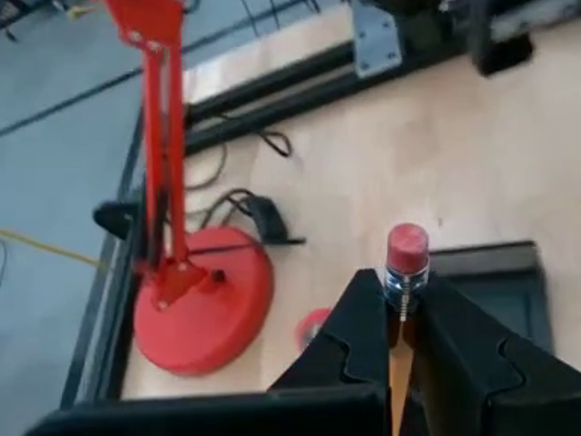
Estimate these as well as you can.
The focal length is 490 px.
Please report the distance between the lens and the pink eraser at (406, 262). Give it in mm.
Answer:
85
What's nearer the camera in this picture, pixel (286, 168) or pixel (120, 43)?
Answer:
pixel (286, 168)
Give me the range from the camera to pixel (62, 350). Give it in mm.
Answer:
1925
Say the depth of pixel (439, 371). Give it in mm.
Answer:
76
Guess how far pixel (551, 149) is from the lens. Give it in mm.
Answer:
384
